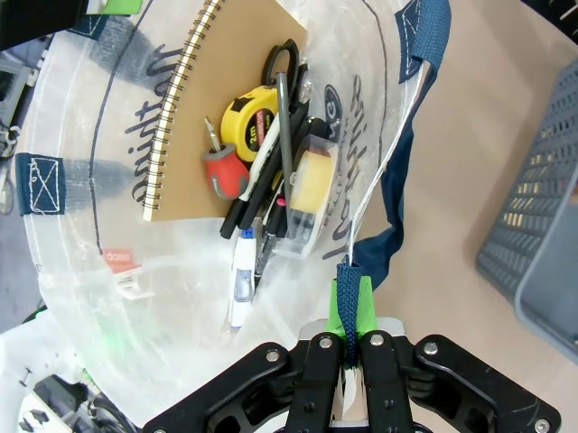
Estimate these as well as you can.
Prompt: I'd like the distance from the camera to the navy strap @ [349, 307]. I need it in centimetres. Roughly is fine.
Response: 12 cm, roughly.

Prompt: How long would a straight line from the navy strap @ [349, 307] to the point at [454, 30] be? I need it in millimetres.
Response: Close to 372 mm.

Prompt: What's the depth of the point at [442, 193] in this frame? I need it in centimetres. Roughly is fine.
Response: Depth: 32 cm.

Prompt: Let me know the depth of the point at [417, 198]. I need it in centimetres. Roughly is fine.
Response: Looks like 33 cm.

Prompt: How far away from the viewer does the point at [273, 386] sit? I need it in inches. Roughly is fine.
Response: Roughly 4 in from the viewpoint.

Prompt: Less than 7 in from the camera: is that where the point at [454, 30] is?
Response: nope

